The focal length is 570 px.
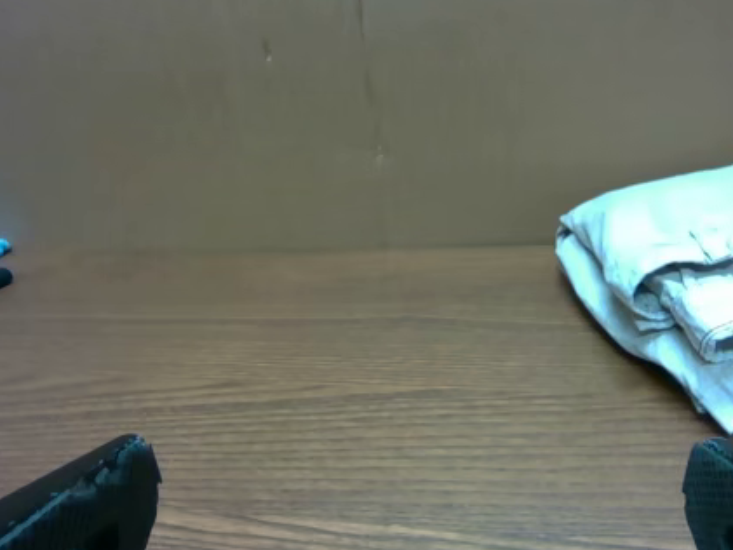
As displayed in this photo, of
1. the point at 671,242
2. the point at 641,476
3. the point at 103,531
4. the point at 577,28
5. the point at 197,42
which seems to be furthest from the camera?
the point at 197,42

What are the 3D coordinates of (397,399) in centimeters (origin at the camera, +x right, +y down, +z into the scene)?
(2.3, 8.9, 40.7)

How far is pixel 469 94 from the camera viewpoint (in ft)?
1.783

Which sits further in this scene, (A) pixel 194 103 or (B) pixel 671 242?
(A) pixel 194 103

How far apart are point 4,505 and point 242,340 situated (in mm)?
442

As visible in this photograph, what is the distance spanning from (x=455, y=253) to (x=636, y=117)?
0.229 meters

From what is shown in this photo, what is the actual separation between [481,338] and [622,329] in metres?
0.113

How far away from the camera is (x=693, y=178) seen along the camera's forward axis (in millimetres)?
473

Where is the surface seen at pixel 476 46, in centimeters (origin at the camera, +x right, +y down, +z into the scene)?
(10.4, -21.6, 51.8)

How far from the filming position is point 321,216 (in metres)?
0.648

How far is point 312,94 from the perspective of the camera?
1.896 feet

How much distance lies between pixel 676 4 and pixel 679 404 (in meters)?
0.346

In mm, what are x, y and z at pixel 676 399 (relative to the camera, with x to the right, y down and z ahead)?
(209, 84, 364)

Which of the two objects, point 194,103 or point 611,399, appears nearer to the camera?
point 611,399

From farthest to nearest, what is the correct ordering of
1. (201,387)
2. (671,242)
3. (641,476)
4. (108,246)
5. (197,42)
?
1. (108,246)
2. (197,42)
3. (201,387)
4. (671,242)
5. (641,476)

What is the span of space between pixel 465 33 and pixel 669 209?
0.245 meters

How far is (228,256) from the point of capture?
2.240 ft

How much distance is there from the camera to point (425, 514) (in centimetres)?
31.4

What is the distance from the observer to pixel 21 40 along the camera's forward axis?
617 mm

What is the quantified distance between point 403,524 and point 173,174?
493mm

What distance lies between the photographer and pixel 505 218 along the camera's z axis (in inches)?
23.67

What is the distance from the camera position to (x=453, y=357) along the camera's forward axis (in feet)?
1.450

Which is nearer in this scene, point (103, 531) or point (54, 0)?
point (103, 531)
